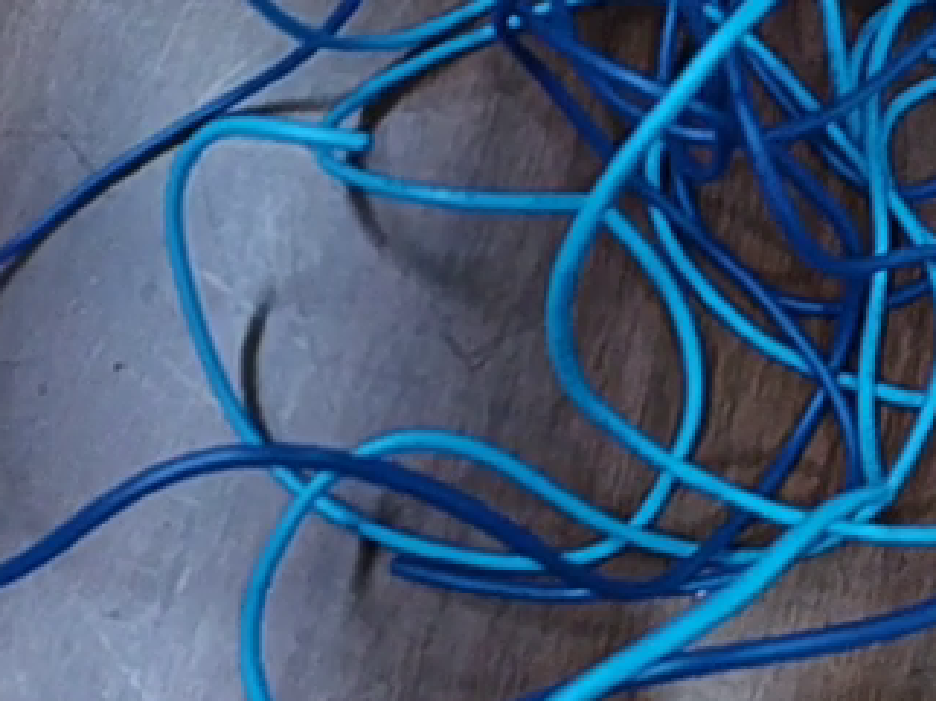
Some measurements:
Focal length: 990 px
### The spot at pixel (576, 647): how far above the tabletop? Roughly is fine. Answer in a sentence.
It's 0 centimeters up.

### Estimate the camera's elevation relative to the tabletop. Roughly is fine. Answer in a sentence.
The camera is at 11 centimeters.

